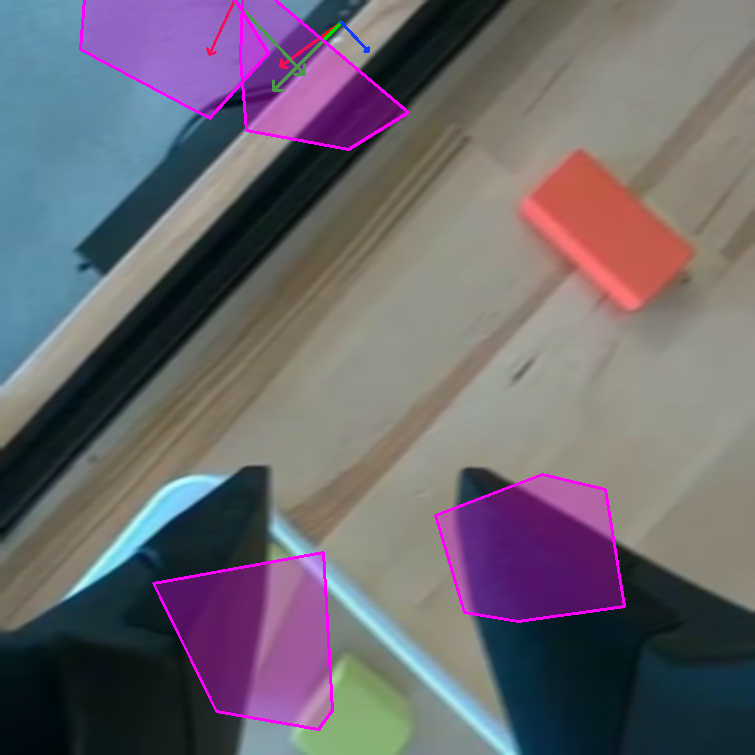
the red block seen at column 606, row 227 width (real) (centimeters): 3.4
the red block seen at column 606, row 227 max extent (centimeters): 6.1
